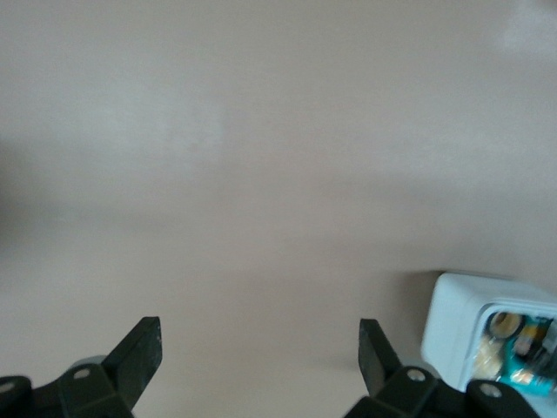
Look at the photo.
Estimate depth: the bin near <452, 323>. Roughly 16.7 inches
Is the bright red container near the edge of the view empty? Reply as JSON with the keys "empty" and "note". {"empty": false, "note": "The container is white, not bright red, and it has several small items inside."}
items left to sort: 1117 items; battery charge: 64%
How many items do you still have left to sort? 1117 items
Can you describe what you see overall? I see a mostly bare, pale surface with soft reflections and shadows on it. My two black gripper fingers reach in from the bottom edge, and a white container holding a mix of small items sits at the lower right, partly out of view.
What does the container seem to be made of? Smooth plastic
